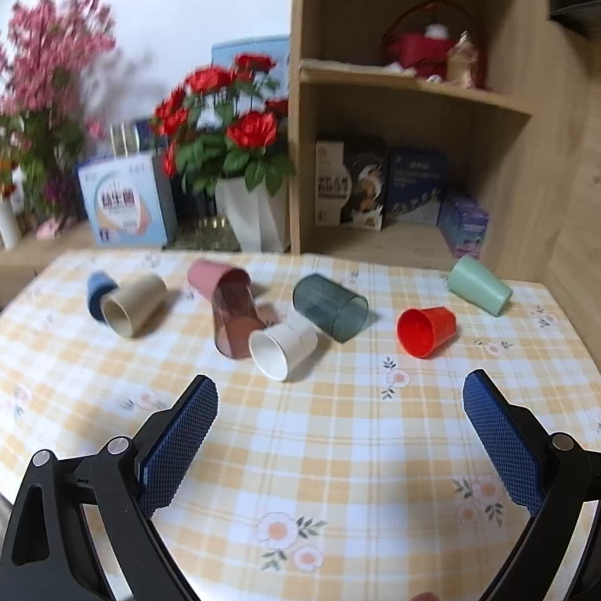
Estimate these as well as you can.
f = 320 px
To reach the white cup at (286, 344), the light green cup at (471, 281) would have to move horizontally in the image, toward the left.
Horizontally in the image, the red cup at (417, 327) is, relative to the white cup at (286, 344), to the right.
